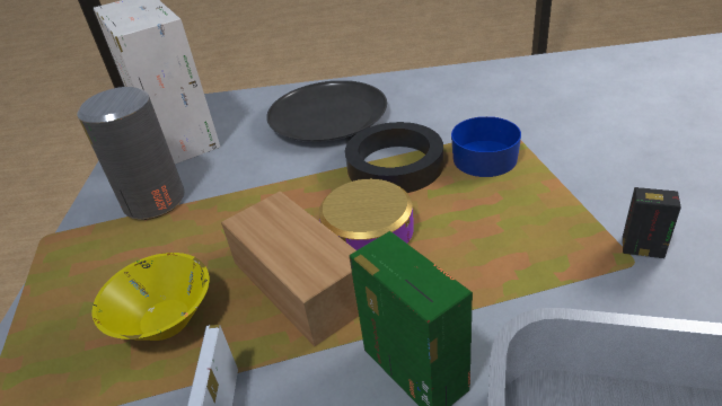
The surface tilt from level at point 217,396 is 90°.
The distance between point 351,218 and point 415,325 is 17.9cm.
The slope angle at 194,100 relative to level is 90°.
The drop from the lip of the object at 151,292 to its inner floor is 3.1cm.
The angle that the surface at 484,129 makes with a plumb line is 4°.
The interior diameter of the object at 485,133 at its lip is 6.9cm.
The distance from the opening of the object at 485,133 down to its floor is 2.9cm.
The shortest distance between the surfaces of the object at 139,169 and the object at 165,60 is 3.4cm.
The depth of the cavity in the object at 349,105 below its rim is 1.2cm.
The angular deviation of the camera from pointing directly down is 52°.
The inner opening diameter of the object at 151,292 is 8.5cm.
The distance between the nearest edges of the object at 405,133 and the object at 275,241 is 9.2cm.
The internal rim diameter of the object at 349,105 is 14.7cm.
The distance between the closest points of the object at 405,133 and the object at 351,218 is 1.8cm.
